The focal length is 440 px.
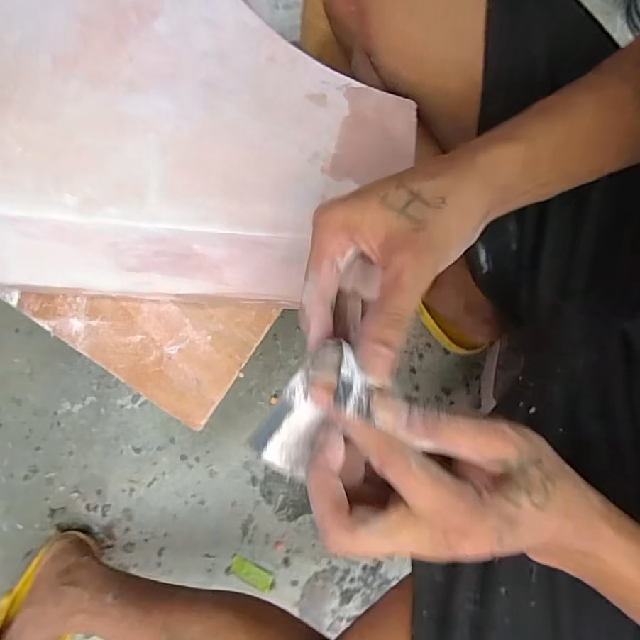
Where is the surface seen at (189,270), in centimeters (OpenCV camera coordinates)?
(-10.9, -4.1, 36.9)

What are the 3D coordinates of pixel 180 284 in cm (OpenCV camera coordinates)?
(-12.3, -3.1, 39.2)

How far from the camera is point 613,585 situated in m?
0.24

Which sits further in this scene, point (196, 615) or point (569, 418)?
point (196, 615)

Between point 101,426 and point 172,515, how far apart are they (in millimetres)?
178

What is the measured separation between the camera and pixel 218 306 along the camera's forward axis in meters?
0.45

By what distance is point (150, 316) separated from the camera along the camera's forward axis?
1.486 feet

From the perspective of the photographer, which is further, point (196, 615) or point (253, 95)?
point (196, 615)

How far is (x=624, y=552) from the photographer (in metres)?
0.23

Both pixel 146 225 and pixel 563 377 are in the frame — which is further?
pixel 563 377

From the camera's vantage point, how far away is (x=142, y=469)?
26.67 inches

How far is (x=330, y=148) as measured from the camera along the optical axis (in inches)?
13.19

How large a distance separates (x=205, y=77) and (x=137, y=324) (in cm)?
24.0

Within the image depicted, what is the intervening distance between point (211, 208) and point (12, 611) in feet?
2.04

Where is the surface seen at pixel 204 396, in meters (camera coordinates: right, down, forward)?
(-0.113, 0.075, 0.437)

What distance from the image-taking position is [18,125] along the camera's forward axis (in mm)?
347

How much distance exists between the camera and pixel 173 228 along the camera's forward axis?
1.070ft

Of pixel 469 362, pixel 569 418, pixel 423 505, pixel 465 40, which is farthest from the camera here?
pixel 469 362

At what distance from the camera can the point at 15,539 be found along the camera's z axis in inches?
26.04

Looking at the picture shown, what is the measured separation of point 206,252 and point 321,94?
0.15 metres

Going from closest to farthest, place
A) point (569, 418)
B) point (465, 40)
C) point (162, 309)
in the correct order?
point (465, 40) → point (569, 418) → point (162, 309)

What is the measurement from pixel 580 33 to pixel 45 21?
16.89 inches

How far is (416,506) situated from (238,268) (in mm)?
230
